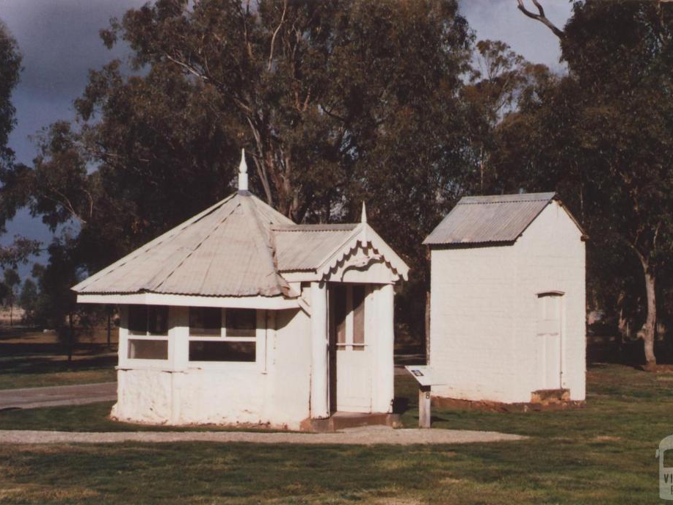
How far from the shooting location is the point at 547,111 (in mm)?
35323

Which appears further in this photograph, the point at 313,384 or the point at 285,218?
the point at 285,218

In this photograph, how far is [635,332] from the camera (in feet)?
213

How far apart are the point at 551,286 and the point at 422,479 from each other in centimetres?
1053

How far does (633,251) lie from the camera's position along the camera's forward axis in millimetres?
41403

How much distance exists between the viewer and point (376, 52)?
34.0 meters

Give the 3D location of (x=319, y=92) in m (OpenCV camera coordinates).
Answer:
(-0.61, -5.83, 34.58)

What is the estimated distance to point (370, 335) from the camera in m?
18.3

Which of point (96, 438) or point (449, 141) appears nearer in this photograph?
point (96, 438)

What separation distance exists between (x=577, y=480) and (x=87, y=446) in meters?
7.04

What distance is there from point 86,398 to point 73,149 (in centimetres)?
2143

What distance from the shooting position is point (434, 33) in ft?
113

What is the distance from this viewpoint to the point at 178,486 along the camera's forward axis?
11.2m

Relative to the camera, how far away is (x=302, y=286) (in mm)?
17089

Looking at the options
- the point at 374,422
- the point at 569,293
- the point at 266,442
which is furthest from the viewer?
the point at 569,293

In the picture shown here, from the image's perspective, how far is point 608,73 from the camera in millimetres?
35445

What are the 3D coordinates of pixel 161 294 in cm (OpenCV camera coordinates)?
(-307, 74, 1675)

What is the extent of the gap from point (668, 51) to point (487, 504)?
2824 centimetres

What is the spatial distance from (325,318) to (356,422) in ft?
7.01

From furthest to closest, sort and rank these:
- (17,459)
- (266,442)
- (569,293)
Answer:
1. (569,293)
2. (266,442)
3. (17,459)

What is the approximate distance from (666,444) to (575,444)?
150 cm

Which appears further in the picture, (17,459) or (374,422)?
(374,422)

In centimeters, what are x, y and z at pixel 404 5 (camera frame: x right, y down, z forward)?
(243, -890, 3422)
